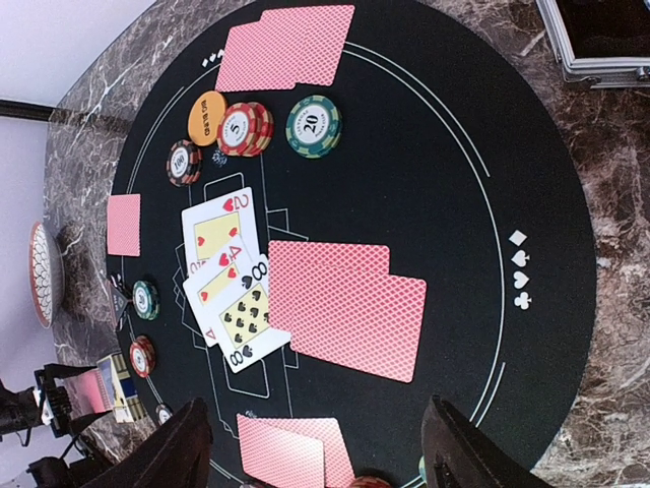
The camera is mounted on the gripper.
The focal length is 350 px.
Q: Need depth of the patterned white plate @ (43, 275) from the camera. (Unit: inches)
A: 22.3
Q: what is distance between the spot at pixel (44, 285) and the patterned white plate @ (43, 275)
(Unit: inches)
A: 0.8
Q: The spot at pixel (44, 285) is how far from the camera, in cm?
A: 56.4
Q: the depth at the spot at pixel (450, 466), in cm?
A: 7.3
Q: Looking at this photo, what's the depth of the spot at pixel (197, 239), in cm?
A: 28.7
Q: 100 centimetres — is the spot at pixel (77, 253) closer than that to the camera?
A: yes
